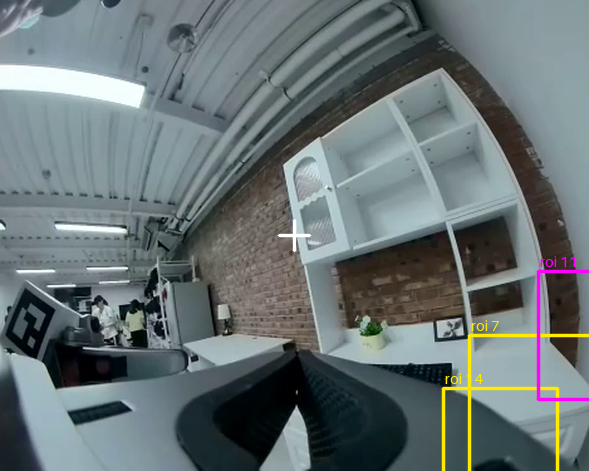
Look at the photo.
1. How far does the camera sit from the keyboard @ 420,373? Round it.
17 in.
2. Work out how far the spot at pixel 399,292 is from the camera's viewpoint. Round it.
36 in.
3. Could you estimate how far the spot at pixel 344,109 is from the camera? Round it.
51 in.
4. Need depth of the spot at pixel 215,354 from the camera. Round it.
49 in.
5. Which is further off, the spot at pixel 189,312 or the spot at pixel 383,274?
The spot at pixel 189,312.
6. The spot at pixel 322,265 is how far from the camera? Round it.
44 in.
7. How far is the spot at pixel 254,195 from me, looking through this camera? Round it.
78 in.
